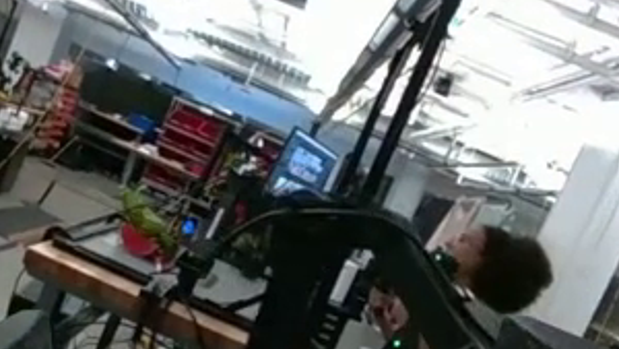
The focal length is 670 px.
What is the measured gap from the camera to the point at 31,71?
5.473 m

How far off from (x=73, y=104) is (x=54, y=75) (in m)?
0.289

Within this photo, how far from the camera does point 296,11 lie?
5.530 m

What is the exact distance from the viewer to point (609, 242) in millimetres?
4745

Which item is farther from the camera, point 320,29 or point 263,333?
point 320,29

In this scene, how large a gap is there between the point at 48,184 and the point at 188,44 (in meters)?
1.702

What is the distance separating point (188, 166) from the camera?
5.422m

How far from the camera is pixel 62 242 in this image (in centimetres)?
181.2

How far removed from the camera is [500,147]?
17.582 feet

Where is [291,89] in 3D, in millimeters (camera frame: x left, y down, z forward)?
(161, -677, 5523)

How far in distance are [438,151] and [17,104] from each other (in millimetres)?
3491

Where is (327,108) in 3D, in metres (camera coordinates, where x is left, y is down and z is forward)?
(-0.118, -0.508, 5.358)

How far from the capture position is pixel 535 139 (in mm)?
5318

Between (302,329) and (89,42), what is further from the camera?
(89,42)

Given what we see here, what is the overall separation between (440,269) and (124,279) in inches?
50.60

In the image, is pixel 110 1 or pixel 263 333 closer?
pixel 263 333

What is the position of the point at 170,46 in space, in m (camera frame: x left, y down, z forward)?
(1.165, -1.054, 5.536)

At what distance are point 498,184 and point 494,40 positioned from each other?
1.086 meters

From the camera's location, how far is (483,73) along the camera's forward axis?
5343 millimetres

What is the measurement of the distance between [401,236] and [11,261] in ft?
13.409

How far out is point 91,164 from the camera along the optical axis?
557.0 cm
